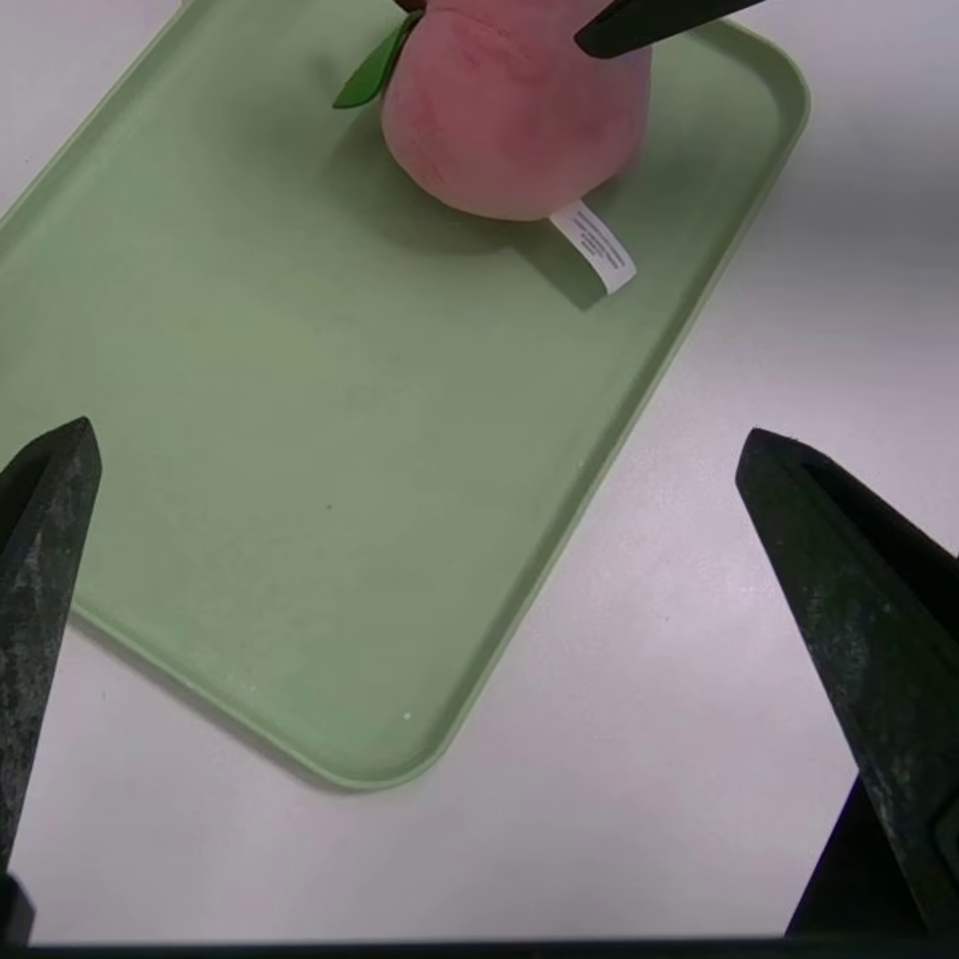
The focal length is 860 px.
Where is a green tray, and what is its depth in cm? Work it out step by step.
Pixel: (353, 368)
Opposite edges: (94, 115), (612, 454)
Size in pixels = sqrt((612 - 94)^2 + (454 - 115)^2) = 619 px
True size: about 27.1 cm
Depth = focal length * true size / size in pixels = 860 * 27.1 / 619 = 37.7 cm
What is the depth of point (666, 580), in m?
0.34
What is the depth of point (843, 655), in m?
0.10
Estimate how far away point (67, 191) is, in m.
0.38
